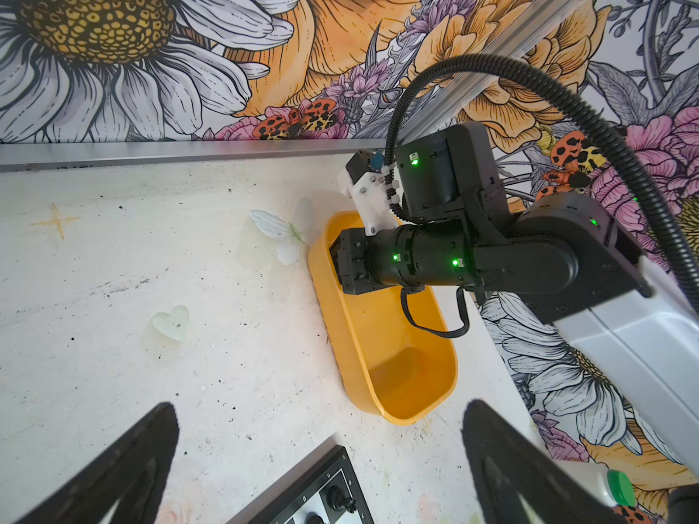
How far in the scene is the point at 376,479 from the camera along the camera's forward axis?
0.36 m

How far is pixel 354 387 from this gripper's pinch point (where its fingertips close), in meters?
0.27

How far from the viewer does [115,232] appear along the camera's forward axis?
27.6 centimetres

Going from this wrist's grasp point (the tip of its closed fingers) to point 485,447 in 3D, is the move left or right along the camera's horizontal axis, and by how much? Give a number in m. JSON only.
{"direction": "right", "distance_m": 0.048}

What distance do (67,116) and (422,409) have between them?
0.47 metres

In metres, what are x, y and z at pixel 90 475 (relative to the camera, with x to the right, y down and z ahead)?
(-0.057, 0.044, 0.061)

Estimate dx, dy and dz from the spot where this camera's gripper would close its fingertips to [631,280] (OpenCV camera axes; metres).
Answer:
(0.165, -0.038, 0.085)

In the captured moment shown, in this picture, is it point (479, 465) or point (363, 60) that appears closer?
point (479, 465)

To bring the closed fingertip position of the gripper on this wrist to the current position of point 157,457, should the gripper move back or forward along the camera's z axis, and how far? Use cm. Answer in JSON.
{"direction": "back", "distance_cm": 1.7}

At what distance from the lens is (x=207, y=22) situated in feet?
0.83

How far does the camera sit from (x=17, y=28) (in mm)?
188

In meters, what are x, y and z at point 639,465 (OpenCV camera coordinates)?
(0.493, 0.325, 0.569)

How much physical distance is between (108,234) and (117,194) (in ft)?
0.14

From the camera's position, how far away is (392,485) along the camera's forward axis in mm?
372

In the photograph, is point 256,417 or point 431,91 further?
point 431,91

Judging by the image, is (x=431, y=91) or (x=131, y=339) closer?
(x=131, y=339)

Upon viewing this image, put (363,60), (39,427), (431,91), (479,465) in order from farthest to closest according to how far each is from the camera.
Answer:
(431,91), (363,60), (39,427), (479,465)

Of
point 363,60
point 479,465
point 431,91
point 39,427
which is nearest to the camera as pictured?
point 479,465

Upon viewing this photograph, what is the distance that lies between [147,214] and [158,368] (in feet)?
0.50

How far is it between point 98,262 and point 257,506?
0.26 m

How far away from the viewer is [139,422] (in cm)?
8.1

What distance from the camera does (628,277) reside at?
18.0cm

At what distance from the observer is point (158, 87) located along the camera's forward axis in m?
0.29

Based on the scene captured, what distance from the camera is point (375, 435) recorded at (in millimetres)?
380

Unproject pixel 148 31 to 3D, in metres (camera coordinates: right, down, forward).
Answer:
(-0.175, -0.188, 0.235)

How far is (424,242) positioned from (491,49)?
0.46 m

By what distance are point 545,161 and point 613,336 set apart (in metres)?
0.44
